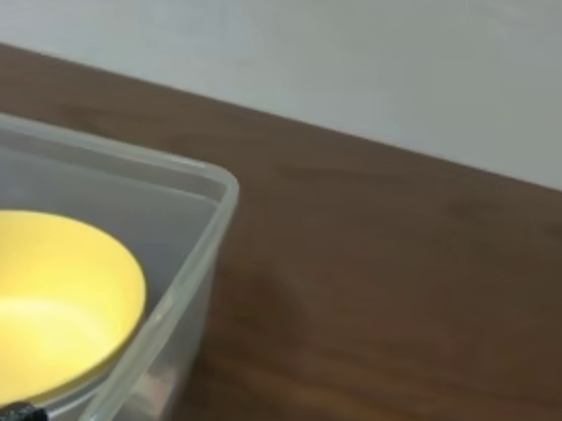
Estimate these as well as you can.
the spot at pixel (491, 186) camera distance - 56 cm.
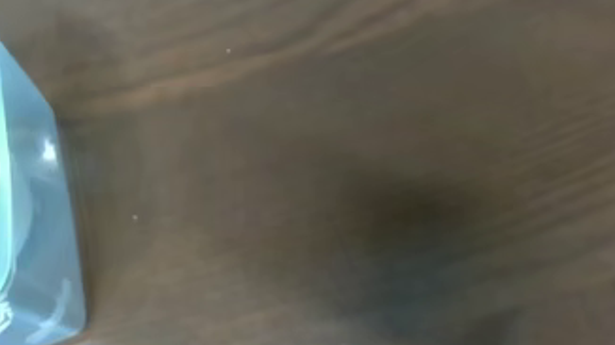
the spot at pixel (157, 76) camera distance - 40 cm.
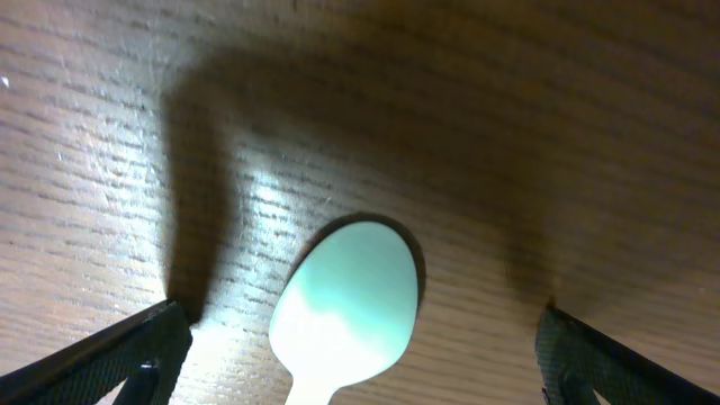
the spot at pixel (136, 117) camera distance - 7 cm.
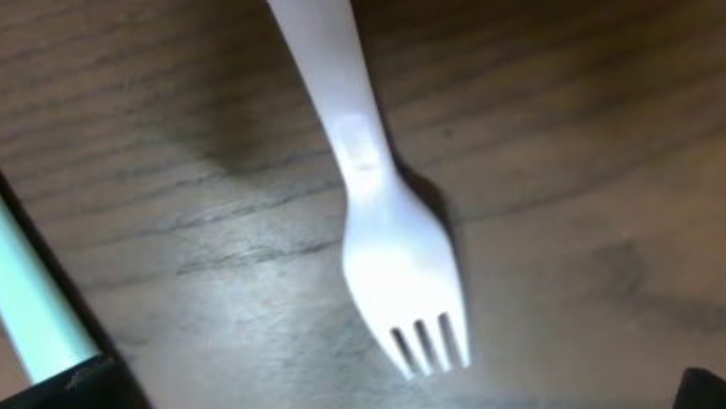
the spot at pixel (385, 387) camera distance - 16 cm.
